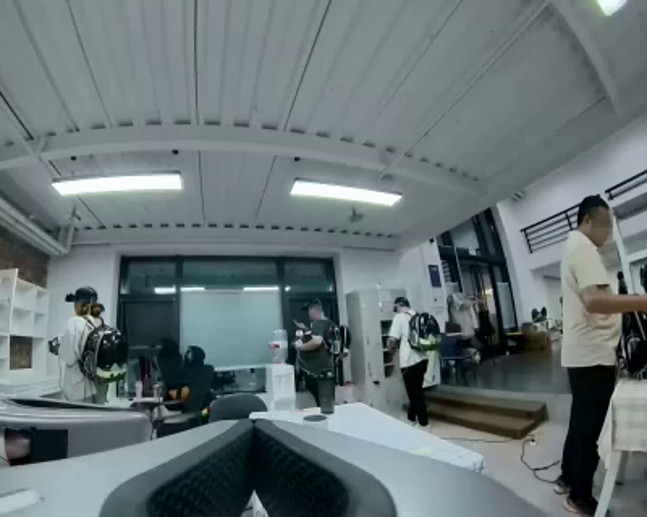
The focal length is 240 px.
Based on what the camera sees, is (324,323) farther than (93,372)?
Yes

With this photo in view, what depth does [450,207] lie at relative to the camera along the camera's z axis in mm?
3764

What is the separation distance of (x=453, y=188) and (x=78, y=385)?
409.6 cm

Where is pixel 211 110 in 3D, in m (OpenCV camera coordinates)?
(-0.829, -1.234, 1.731)

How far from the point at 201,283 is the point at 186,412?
7.604 ft

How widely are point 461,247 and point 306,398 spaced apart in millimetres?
4864

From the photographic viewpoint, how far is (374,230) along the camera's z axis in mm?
4455

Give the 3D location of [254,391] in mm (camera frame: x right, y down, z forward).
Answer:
(-1012, 2103, 3388)

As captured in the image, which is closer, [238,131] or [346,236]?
[238,131]

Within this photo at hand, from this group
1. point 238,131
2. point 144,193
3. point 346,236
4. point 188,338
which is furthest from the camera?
point 346,236

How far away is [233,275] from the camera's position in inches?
150.34

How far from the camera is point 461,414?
2561mm

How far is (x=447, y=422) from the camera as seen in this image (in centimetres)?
260.8

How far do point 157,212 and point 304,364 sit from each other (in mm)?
2836

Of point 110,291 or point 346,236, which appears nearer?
point 110,291

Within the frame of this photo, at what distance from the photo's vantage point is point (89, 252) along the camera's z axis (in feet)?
8.692

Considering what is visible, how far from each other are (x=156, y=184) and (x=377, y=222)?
10.803 feet

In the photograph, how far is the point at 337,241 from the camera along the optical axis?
4.319 m

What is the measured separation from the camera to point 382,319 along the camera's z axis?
369.7 centimetres

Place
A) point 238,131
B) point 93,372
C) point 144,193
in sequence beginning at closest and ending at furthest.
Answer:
1. point 93,372
2. point 238,131
3. point 144,193

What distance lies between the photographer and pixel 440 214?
394.2 cm

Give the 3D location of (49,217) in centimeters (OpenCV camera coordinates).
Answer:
(-362.5, -76.6, 205.7)

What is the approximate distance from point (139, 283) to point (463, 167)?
4807mm
